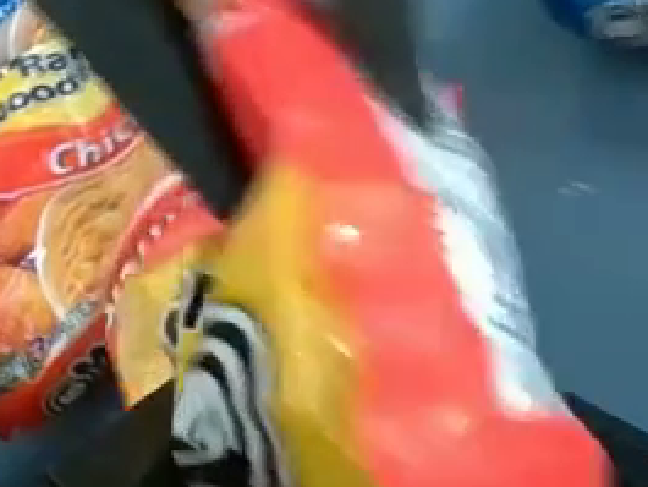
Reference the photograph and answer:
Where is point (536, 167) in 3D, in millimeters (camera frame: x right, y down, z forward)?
(48, -17, 186)

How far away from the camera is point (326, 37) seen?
0.289ft

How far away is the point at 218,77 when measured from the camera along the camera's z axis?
9.0 cm

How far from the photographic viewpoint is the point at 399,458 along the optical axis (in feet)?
0.219

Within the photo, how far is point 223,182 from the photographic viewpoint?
9.3cm

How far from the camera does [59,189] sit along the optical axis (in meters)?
0.195

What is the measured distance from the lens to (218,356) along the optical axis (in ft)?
0.263

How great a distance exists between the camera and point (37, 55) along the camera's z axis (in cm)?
22.5

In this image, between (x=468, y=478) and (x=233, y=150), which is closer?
(x=468, y=478)

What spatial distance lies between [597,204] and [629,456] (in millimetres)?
103

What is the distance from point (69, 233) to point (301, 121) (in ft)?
0.398

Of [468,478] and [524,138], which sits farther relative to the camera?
[524,138]

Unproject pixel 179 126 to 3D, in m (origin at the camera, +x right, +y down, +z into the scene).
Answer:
(-0.016, -0.013, 0.092)

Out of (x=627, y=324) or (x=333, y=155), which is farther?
(x=627, y=324)

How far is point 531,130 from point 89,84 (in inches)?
4.42

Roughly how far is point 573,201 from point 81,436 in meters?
0.128

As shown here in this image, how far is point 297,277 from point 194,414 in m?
0.022

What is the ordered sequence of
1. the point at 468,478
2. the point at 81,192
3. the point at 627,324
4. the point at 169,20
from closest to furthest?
the point at 468,478 < the point at 169,20 < the point at 627,324 < the point at 81,192

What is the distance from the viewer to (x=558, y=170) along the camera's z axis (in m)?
0.183

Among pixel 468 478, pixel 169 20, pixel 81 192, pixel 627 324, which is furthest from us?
pixel 81 192

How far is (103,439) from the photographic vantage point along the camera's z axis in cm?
8.4

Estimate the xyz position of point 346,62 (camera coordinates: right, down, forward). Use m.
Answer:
(0.002, -0.019, 0.086)
